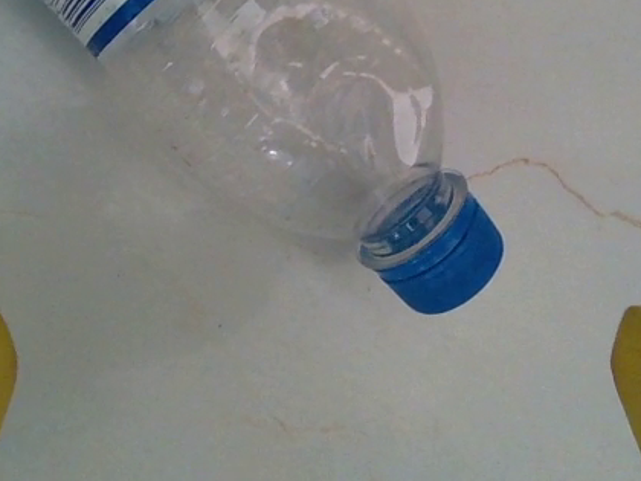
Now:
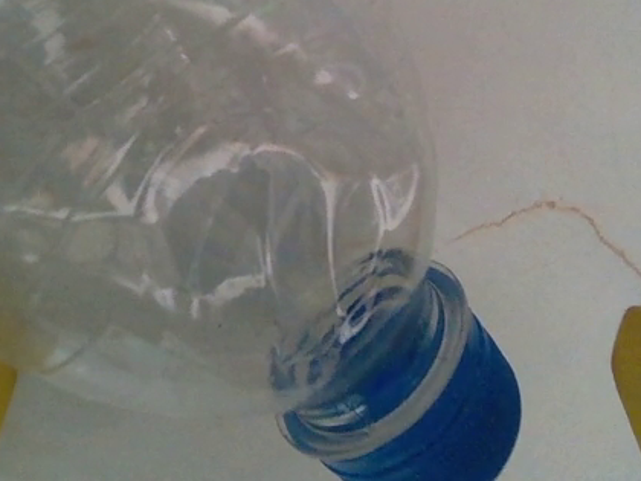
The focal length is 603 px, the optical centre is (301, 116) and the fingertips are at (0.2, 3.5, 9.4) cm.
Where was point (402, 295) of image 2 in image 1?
[427, 178]
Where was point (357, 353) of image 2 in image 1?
[398, 208]
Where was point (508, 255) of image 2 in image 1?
[497, 193]
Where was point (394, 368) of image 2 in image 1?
[420, 218]
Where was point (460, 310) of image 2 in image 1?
[462, 189]
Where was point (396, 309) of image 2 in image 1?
[422, 184]
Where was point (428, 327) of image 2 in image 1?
[443, 196]
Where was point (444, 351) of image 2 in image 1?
[451, 207]
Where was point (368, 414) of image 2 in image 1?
[408, 245]
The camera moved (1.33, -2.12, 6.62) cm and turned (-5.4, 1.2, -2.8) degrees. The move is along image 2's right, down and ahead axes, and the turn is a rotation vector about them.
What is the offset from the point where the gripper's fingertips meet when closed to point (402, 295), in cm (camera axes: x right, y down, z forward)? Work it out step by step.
Same point in image 1: (427, 178)
Lens distortion: small
With the camera's turn undone = (427, 178) rotated by (5.4, -1.2, 2.8) degrees = (411, 127)
Disparity in y = 127 - 295 = -168 px
Pixels from centre = 127 - 116 = 11 px
Depth = (focal length × move down - pixels from centre × move ahead) / disparity = (603 × (-2.12) - 11 × 6.62) / (-168) = (-1278.36 - 72.82) / (-168) = -1351.18 / (-168) = 8.0 cm
Right of the camera = (x - centre x) × depth / focal length = (402 - 301) × 8.0 / 603 = 1.3 cm
Down from the camera = (y - centre y) × depth / focal length = (295 - 116) × 8.0 / 603 = 2.4 cm
From the fingertips = (right, down, depth) - fingertips = (1.3, 2.4, 8.0) - (0.2, 3.5, 9.4) = (1.1, -1.1, -1.4) cm
Between the fingers? maybe
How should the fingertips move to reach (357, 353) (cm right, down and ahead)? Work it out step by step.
Same point in image 1: (398, 208)
Lens distortion: small
With the camera's turn undone = (398, 208) rotated by (5.4, -1.2, 2.8) degrees = (381, 155)
Disparity in y = 155 - 353 = -198 px
Pixels from centre = 155 - 116 = 39 px
Depth = (focal length × move down - pixels from centre × move ahead) / disparity = (603 × (-2.12) - 39 × 6.62) / (-198) = (-1278.36 - 258.18) / (-198) = -1536.54 / (-198) = 7.8 cm
Right of the camera = (x - centre x) × depth / focal length = (357 - 301) × 7.8 / 603 = 0.7 cm
Down from the camera = (y - centre y) × depth / focal length = (353 - 116) × 7.8 / 603 = 3.1 cm
From the fingertips = (right, down, depth) - fingertips = (0.7, 3.1, 7.8) - (0.2, 3.5, 9.4) = (0.5, -0.4, -1.6) cm
Between the fingers? maybe
